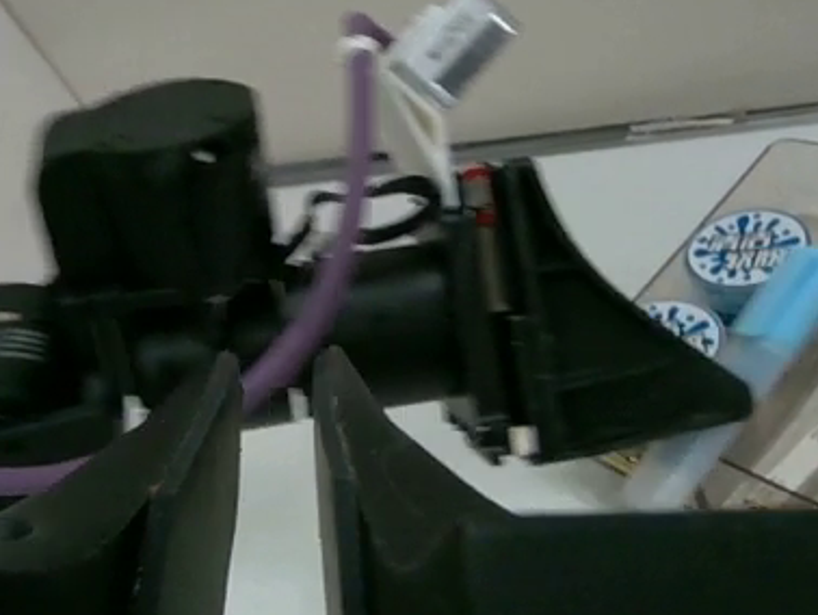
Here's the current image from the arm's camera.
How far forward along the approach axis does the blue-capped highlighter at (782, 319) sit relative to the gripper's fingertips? 0.093 meters forward.
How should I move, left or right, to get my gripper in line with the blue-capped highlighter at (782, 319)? right
